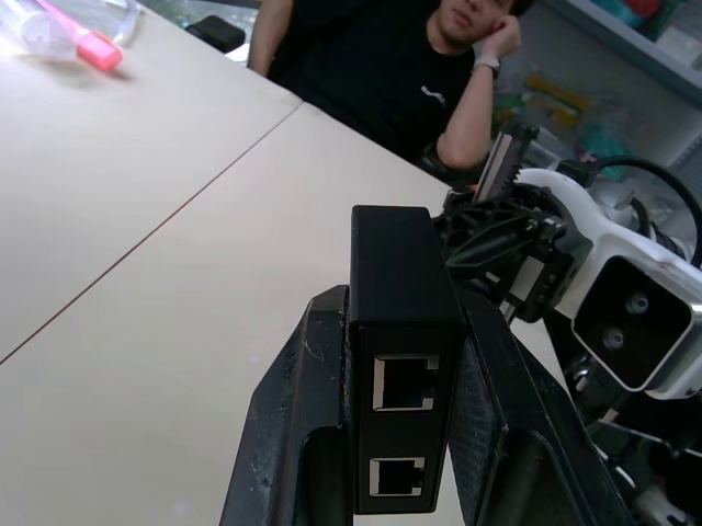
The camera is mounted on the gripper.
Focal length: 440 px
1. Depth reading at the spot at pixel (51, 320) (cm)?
22.2 centimeters
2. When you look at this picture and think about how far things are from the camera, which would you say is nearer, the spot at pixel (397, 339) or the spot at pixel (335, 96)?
the spot at pixel (397, 339)
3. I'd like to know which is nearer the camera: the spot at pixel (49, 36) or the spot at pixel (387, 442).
the spot at pixel (387, 442)
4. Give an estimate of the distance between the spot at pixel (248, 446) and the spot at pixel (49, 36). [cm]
45.0 centimeters
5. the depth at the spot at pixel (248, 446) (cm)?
6.0 centimeters
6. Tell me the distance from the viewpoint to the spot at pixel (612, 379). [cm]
17.2 centimeters
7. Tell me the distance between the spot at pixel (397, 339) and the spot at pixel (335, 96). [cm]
86.8 centimeters
